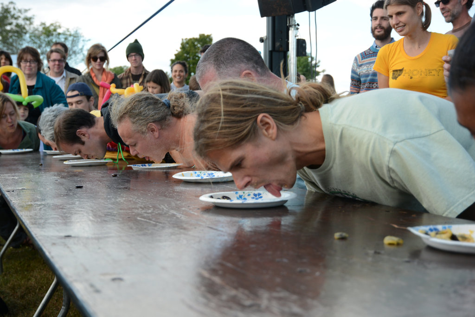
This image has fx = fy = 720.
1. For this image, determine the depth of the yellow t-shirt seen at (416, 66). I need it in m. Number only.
4.97
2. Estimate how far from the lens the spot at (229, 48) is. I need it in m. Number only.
4.99
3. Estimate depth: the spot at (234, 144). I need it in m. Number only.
3.37
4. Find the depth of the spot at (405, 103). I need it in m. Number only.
3.37
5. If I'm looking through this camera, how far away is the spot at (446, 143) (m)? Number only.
3.26
